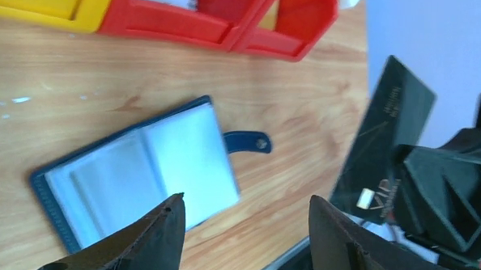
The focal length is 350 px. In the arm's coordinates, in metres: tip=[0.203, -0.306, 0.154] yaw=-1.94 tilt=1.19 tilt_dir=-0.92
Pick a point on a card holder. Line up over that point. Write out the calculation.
Card holder: pixel (100, 186)
Spot straight below the gripper: (85, 187)
Gap right in the image ≈ 0.010 m
Gap up in the image ≈ 0.001 m
Image right, in the arm's axes = (cos(yaw), sin(yaw)) = (cos(-1.94), sin(-1.94)) = (-0.361, -0.933)
Image up, in the arm's axes = (-sin(yaw), cos(yaw)) = (0.933, -0.361)
Move = gap right × image right + gap up × image up = 0.010 × (-0.361, -0.933) + 0.001 × (0.933, -0.361) = (-0.003, -0.010) m
Goal = tip + move = (0.203, -0.306) + (-0.003, -0.010) = (0.200, -0.316) m
Length of the move = √((-0.003)² + (-0.010)²) = 0.010 m
Lined up before the move (within 0.02 m)? 0.010 < 0.02, so yes
